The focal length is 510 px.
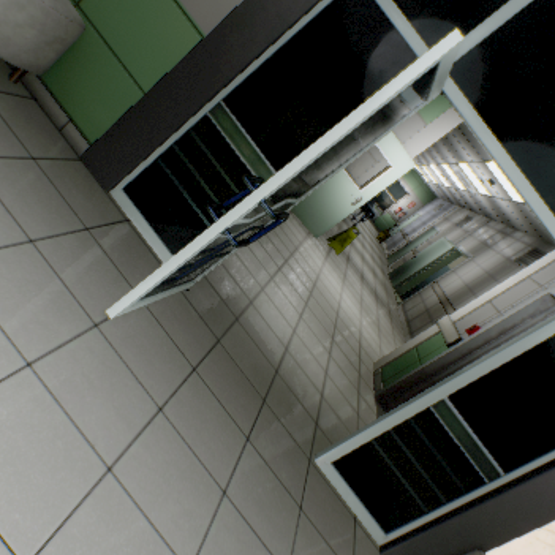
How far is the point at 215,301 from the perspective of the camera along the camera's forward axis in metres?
3.71

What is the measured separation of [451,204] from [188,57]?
19716mm

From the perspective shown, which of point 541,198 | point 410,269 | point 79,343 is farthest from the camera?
point 410,269

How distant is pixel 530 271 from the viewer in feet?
19.7

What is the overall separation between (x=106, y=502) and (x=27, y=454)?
35 centimetres

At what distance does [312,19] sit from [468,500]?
3.12 m

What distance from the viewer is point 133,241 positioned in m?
3.19

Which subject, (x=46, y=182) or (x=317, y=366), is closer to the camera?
(x=46, y=182)

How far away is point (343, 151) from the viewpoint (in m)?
2.64

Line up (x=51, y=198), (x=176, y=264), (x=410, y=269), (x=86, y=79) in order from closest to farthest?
(x=176, y=264) < (x=51, y=198) < (x=86, y=79) < (x=410, y=269)

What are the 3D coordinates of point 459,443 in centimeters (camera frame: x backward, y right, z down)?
(-330, 114, 104)

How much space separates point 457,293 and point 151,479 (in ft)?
32.9

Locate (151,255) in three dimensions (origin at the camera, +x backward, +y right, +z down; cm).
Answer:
(-327, -83, -15)

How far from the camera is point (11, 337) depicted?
74.0 inches

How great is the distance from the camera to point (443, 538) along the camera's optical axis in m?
3.35

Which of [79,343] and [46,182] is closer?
[79,343]

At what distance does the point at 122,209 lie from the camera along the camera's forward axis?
3.33m

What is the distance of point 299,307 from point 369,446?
2.24 metres

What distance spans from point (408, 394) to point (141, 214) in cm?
372

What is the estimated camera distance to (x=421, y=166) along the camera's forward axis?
72.3ft

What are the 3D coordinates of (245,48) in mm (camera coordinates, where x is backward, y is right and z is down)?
(-2956, -191, -1359)

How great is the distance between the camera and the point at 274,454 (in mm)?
3058

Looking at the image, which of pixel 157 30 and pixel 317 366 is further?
pixel 317 366
